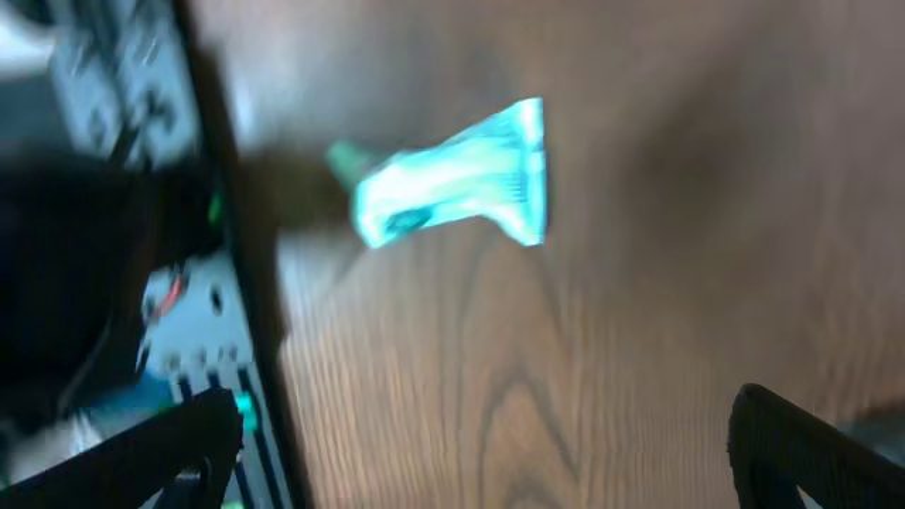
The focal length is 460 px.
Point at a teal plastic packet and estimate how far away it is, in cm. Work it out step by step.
Pixel: (473, 177)
Edges: (353, 213), (544, 168)
Size in the image = sqrt((544 - 353)**2 + (213 - 168)**2) = 196 px
Physical size ~ 11.7 cm
Depth = focal length * physical size / size in the image = 460 * 11.7 / 196 = 27.5 cm
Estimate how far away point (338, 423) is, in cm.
33.1
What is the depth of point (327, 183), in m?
0.29
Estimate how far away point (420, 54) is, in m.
0.28
